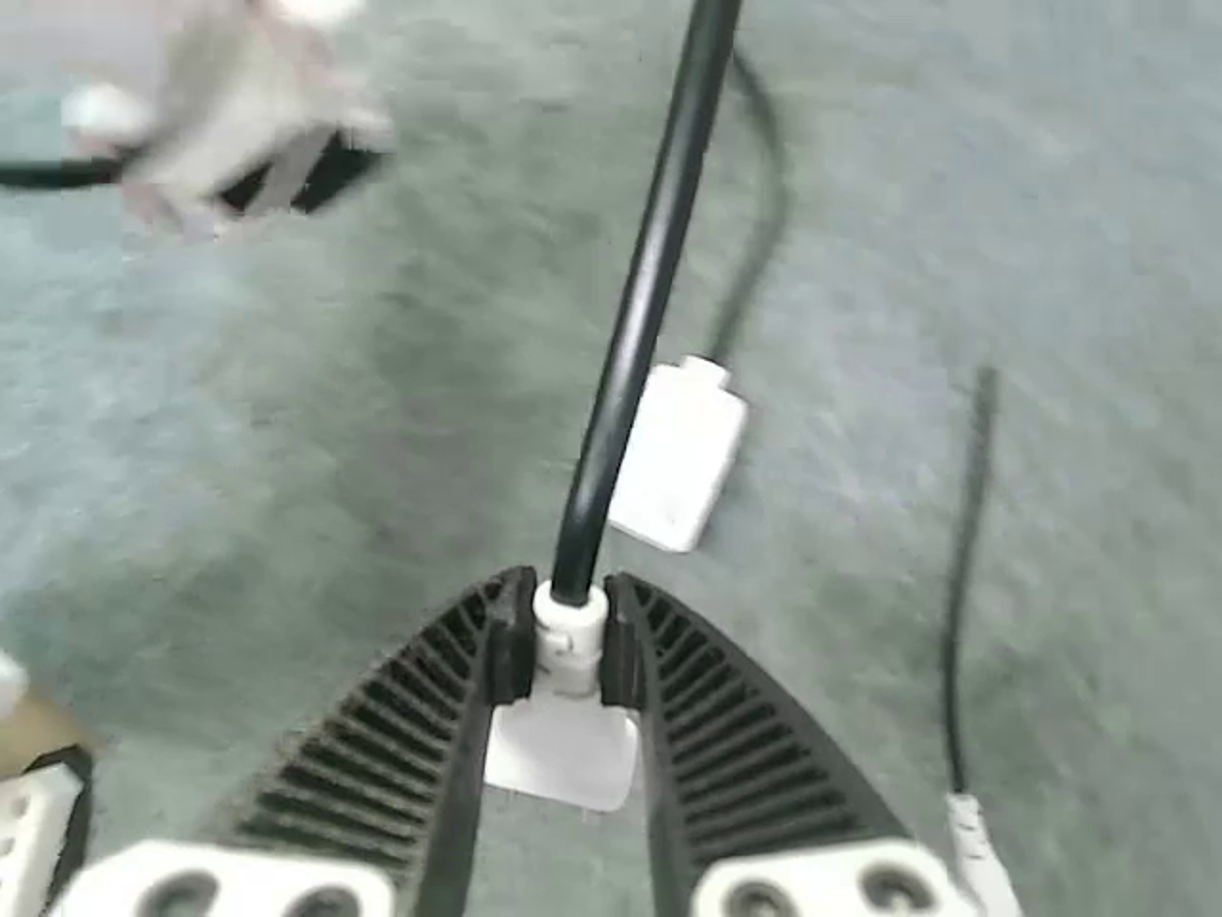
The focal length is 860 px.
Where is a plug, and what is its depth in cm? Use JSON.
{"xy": [690, 425], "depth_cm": 26.4}
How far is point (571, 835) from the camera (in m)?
0.25
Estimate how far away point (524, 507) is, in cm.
27.2
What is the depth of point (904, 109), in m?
0.32
